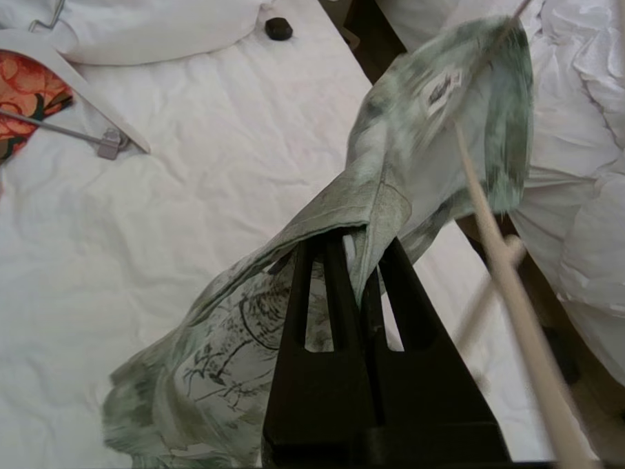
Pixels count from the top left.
Distance of the spot at pixel x=457, y=257 relative to the spot at pixel x=173, y=156 in cm? Don't use digits. Fifty centimetres
Measured from the camera, is the spot at pixel x=140, y=46 farther than the spot at pixel x=564, y=174? (Y/N) N
closer to camera: the spot at pixel x=539, y=194 or the spot at pixel x=457, y=257? The spot at pixel x=457, y=257
What distance separates the spot at pixel x=173, y=156 from the camera in cm? Don't use digits. Seventy-three centimetres
